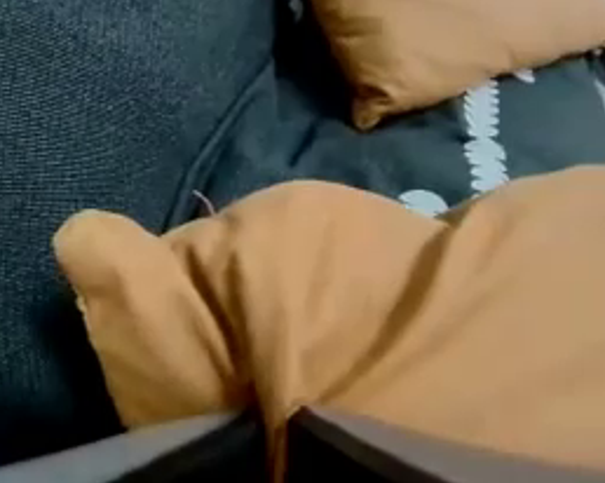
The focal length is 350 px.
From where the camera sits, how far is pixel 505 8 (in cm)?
33.3

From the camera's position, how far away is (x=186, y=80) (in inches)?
9.65

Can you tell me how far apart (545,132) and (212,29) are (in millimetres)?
404

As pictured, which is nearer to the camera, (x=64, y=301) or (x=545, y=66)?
(x=64, y=301)

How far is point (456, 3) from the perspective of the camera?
320mm

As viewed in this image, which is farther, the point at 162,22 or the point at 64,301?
the point at 162,22

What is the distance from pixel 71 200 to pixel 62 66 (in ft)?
0.231

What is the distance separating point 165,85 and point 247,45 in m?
0.137

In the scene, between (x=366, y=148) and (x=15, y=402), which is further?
(x=366, y=148)

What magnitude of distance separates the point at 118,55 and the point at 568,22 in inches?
21.11

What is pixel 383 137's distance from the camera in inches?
14.19

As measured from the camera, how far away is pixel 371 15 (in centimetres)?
31.5

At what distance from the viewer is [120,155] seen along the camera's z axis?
197 mm

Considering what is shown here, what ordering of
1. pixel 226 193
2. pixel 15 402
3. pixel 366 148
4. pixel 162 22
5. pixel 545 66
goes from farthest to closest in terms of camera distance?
pixel 545 66 → pixel 366 148 → pixel 226 193 → pixel 162 22 → pixel 15 402

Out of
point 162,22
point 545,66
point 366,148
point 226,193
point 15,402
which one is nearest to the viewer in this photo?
point 15,402

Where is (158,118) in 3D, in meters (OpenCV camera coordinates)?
(-0.099, -0.086, 0.225)

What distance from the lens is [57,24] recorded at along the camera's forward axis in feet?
0.451

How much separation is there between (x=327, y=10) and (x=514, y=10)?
22.3 centimetres

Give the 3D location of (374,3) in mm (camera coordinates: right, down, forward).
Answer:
(74, -236, 312)

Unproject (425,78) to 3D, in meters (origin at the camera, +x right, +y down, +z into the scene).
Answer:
(0.129, -0.168, 0.340)

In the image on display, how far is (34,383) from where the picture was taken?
0.475 ft

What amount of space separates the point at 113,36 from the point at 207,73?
10.4 cm

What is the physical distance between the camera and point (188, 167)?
0.277 metres
